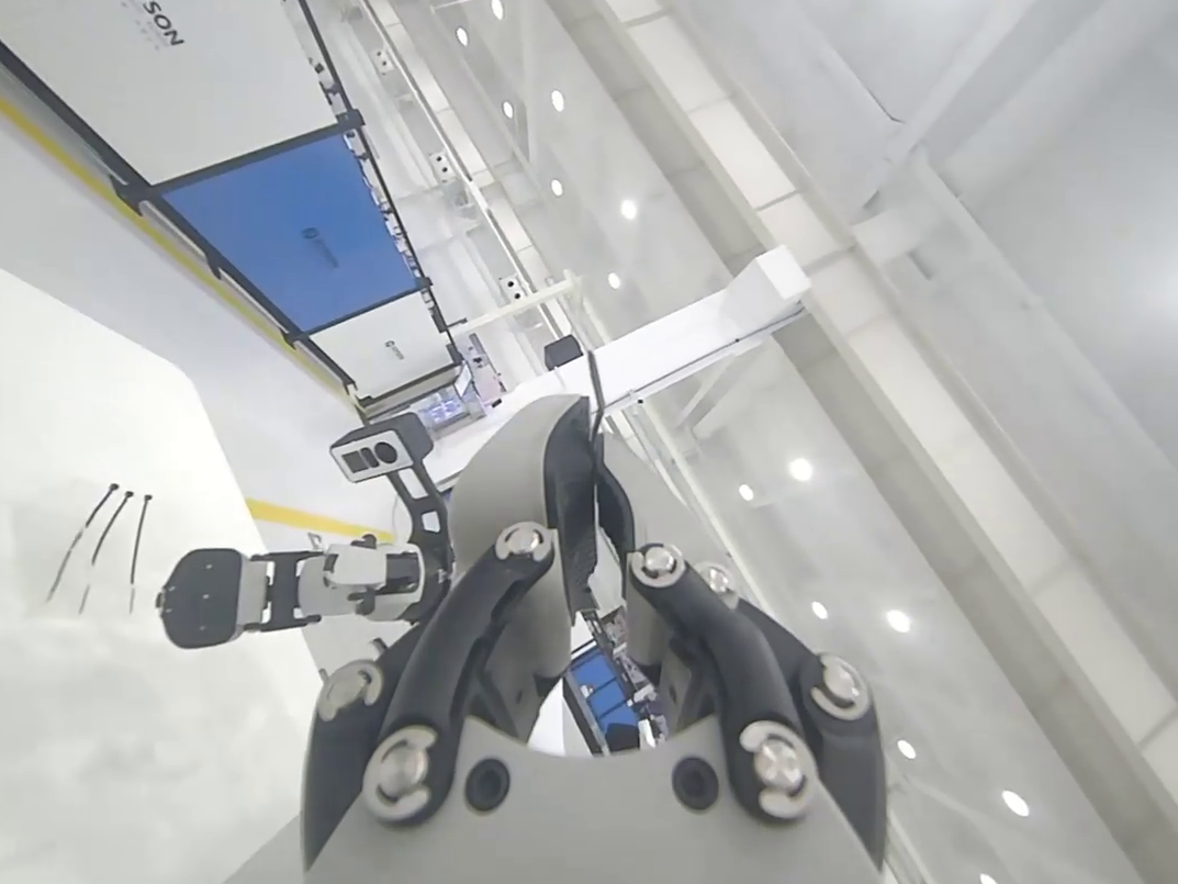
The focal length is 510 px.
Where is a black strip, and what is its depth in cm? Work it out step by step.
Location: (267, 152)
Edges: (160, 194), (361, 117)
Apparent size = √((361 - 160)² + (194 - 117)²) = 215 px
True size ≈ 83.2 cm
Depth = focal length × true size / apparent size = 510 × 83.2 / 215 = 197.4 cm
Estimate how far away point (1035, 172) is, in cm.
213.9
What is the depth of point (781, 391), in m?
3.872
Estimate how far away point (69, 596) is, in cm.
37.8
